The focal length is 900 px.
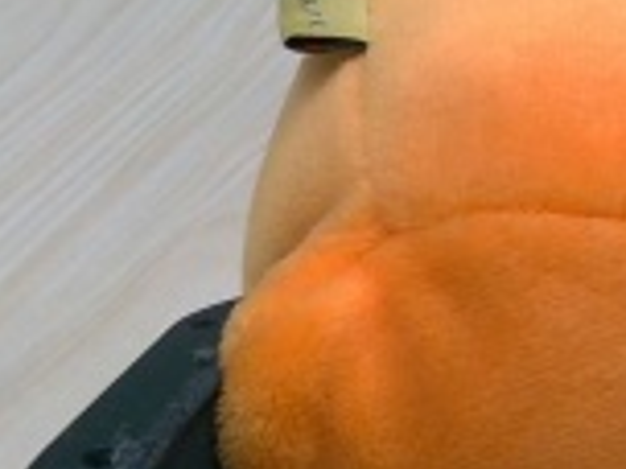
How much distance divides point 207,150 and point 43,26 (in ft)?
0.321

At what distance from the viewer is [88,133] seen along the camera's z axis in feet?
0.907

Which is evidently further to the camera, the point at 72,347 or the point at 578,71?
the point at 72,347

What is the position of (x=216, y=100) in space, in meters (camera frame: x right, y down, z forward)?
(-0.026, -0.039, 0.277)

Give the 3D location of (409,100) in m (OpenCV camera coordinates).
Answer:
(0.008, -0.011, 0.075)

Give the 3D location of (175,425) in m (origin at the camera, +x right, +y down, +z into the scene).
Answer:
(-0.010, 0.015, 0.073)

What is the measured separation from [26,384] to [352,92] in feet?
0.508

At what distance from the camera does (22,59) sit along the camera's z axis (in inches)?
12.30

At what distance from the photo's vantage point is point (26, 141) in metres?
0.280

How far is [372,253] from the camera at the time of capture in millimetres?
73

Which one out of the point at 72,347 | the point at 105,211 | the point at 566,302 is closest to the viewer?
the point at 566,302

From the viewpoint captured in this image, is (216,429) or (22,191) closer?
(216,429)

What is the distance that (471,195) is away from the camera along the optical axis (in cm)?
7.0

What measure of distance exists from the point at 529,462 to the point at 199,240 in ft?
0.576

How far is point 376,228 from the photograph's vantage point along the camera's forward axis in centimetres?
7.4

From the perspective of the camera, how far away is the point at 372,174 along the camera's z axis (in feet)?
0.247

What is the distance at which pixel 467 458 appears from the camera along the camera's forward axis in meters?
0.067

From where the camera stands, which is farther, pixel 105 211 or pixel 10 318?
pixel 105 211

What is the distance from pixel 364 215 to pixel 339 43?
0.017 m

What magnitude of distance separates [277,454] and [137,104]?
219 millimetres

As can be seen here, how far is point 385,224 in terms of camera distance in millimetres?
73

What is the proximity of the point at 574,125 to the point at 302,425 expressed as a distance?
0.033 m

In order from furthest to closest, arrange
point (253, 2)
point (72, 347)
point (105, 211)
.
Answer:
point (253, 2), point (105, 211), point (72, 347)
